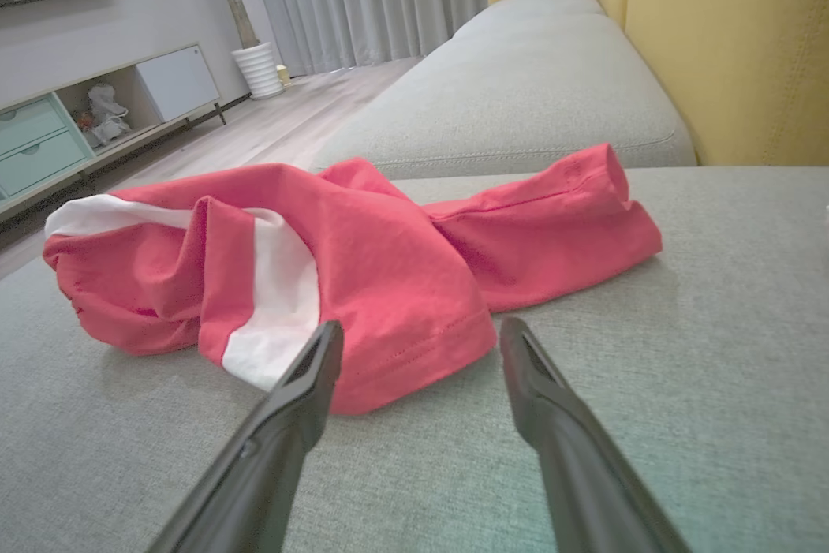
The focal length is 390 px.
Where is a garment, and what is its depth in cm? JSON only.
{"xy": [214, 259], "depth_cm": 19.0}
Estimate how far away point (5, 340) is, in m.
0.293
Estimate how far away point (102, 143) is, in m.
2.079
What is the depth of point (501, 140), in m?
0.506
